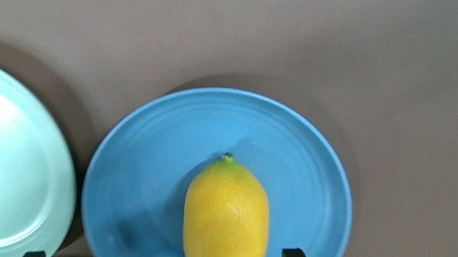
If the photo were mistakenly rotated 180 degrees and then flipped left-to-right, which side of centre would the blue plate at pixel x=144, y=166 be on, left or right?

left

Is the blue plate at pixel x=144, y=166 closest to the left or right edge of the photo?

left

